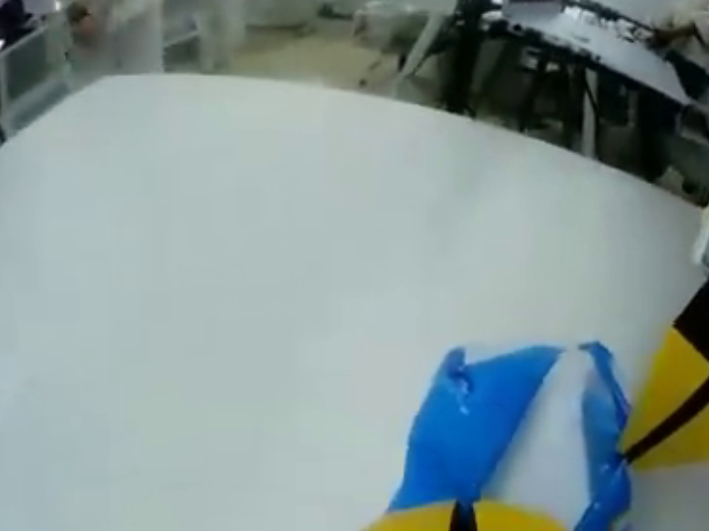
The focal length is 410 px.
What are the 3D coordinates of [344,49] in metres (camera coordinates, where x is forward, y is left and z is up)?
(3.154, 0.189, 1.835)

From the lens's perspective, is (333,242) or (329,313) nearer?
(329,313)

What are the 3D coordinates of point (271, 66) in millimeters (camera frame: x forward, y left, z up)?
(2866, 722, 1524)

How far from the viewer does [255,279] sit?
251mm

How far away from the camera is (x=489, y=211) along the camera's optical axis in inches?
11.76

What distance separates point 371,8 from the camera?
184.5cm

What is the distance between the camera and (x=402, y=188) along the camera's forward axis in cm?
31.9

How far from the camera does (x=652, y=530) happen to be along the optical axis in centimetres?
12.5

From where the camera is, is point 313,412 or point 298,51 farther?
point 298,51

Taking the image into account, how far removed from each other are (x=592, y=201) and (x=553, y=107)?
163.5 cm

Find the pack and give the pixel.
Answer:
[510,441]

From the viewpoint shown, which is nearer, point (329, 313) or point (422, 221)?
point (329, 313)

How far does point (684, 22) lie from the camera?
107.0 cm

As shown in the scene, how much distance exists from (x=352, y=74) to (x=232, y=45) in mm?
1295

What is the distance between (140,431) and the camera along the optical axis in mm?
180

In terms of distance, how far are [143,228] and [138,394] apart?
146 millimetres

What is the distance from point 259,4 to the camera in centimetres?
365.5

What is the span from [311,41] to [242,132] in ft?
11.73
